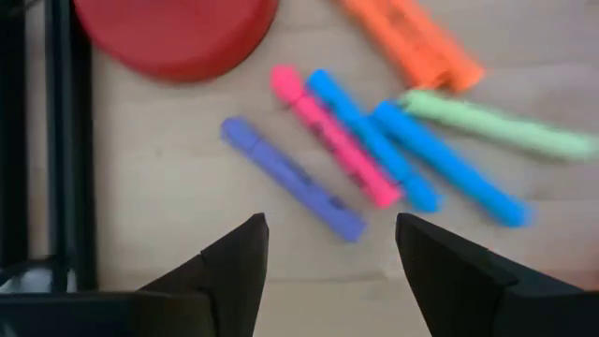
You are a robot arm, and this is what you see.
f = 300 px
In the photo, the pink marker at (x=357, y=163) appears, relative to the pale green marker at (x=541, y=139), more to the left.
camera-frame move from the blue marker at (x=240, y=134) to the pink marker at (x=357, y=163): 83 mm to the right, 21 mm down and 9 mm back
